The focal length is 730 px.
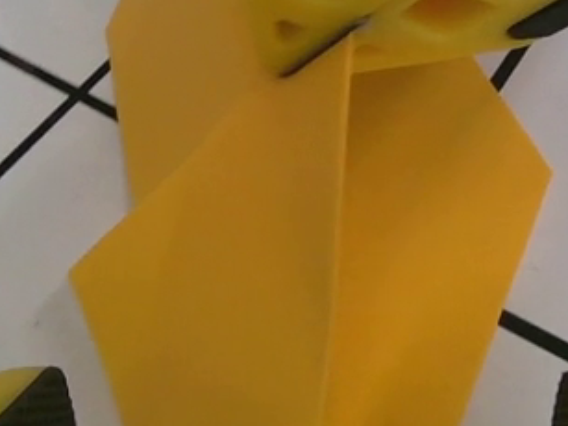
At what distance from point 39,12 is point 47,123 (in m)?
0.049

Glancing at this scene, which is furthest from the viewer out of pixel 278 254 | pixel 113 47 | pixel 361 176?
pixel 113 47

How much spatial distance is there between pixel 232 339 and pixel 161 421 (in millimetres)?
25

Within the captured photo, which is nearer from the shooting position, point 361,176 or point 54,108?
point 361,176

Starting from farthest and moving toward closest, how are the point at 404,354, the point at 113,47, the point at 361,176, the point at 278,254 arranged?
the point at 113,47 > the point at 361,176 > the point at 404,354 > the point at 278,254

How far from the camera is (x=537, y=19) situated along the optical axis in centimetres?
9.7

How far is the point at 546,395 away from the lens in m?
0.143

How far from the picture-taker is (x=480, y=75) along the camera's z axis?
0.185 metres

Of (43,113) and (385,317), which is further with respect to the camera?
(43,113)

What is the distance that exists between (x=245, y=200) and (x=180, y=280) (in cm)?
2.1

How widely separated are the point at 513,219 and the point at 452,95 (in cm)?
3.8

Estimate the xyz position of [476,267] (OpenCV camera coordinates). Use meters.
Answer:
(0.041, 0.012, 0.158)

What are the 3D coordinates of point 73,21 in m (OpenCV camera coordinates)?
(-0.066, -0.060, 0.224)

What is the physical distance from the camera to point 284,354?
0.105 metres

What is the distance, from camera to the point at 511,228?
0.162 metres

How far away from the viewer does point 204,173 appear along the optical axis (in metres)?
0.123

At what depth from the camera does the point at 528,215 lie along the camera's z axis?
16.3 cm

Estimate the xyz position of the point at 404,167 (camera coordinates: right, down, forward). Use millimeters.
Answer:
(29, -11, 174)

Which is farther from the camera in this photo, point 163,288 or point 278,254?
point 163,288

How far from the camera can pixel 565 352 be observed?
147 mm

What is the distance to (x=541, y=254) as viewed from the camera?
158 millimetres

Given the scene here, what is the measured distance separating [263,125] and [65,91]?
115mm

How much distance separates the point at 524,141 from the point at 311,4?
0.321 ft
